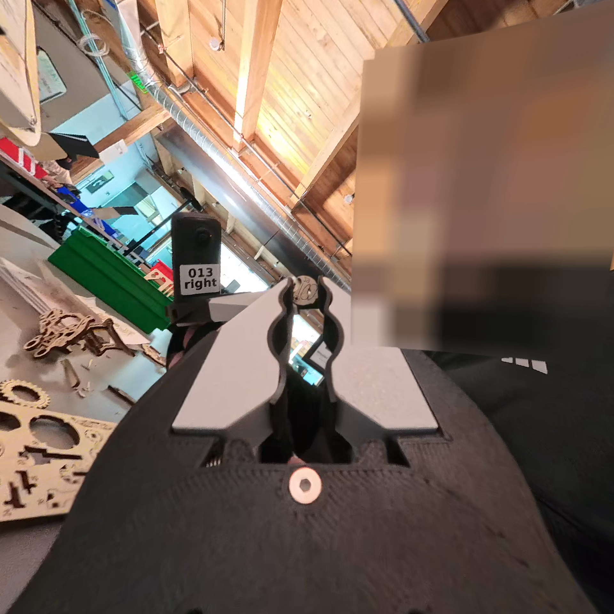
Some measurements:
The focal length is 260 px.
Input: The spot at <139, 422> vs the spot at <359, 558>, which is nearer the lens? Answer in a sentence.
Output: The nearer to the camera, of the spot at <139, 422> and the spot at <359, 558>, is the spot at <359, 558>.
Input: The spot at <106, 34> vs the spot at <348, 439>, which is nearer the lens? Answer in a sentence.
Output: The nearer to the camera, of the spot at <106, 34> and the spot at <348, 439>, is the spot at <348, 439>.
Input: The spot at <34, 79> vs the spot at <45, 414>, which is nearer the lens? Answer in a sentence.
Output: The nearer to the camera, of the spot at <34, 79> and the spot at <45, 414>, is the spot at <45, 414>.
Input: Compute the depth of the spot at <69, 501> in camera coordinates. Use inches. Answer in a sentence.
Output: The spot at <69, 501> appears at a camera distance of 6.1 inches.
Input: Using depth, how far is the spot at <139, 422> from the spot at <348, 439>? Use inches. Answer in a sentence.
Output: A straight line from the spot at <139, 422> to the spot at <348, 439> would be 2.2 inches long.
